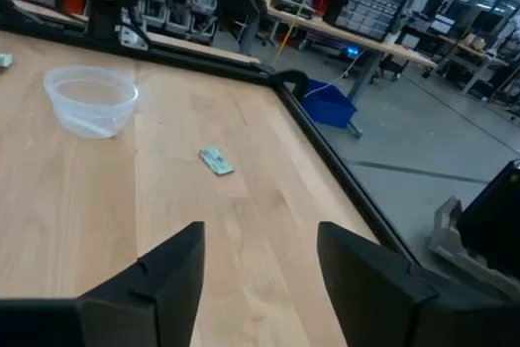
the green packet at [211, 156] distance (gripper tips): 13.2 inches
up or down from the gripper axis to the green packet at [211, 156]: down
